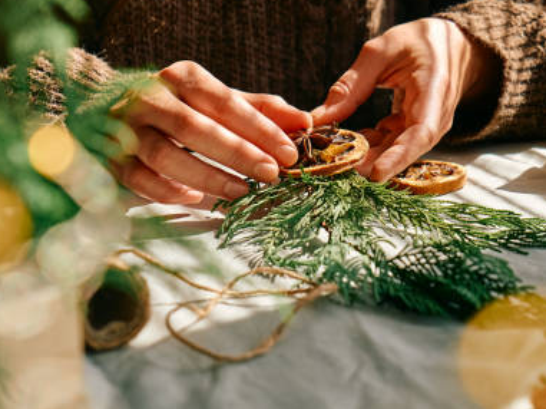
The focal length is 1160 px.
Operator: What's the overall length of the dried orange slice held in hand @ (x=326, y=151)?
Robot: 6.9 cm
Operator: The evergreen sprig @ (x=384, y=243) from the dried orange slice held in hand @ (x=326, y=151), distance?
Robot: 10.9 cm
Operator: Say the depth of the evergreen sprig @ (x=384, y=243).
Robot: 78.8 cm
